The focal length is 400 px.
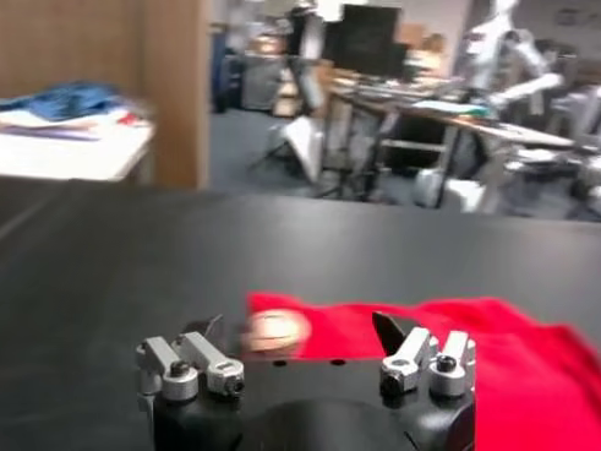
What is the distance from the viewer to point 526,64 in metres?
2.48

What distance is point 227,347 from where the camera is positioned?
1.001 feet

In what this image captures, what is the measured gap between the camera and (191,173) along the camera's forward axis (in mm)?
1025

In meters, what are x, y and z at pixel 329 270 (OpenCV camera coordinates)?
(0.031, 0.047, 0.432)

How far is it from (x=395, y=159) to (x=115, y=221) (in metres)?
3.73

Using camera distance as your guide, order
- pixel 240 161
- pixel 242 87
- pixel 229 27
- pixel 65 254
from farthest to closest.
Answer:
pixel 229 27, pixel 242 87, pixel 240 161, pixel 65 254

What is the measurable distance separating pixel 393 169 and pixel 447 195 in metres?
1.22

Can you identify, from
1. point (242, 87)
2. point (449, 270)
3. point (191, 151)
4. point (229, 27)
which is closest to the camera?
point (449, 270)

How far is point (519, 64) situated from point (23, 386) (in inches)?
118.36

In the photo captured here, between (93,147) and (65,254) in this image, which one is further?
(93,147)

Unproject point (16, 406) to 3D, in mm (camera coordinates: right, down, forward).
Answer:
(-166, 106, 226)

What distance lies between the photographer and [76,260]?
376 millimetres

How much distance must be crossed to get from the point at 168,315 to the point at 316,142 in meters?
3.15

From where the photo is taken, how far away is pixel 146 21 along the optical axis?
1.16 m

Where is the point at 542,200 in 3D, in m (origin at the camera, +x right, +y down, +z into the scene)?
(2.055, -0.214, 3.481)

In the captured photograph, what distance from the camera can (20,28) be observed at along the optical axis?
1.08 meters

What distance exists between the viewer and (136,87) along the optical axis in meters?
1.26

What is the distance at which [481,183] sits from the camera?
2706mm

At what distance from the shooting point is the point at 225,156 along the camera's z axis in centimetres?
362.4

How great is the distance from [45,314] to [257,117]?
543.8 cm

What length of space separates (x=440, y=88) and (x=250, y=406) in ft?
10.67

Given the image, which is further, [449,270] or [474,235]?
[474,235]

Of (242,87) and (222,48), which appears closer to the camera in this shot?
(242,87)
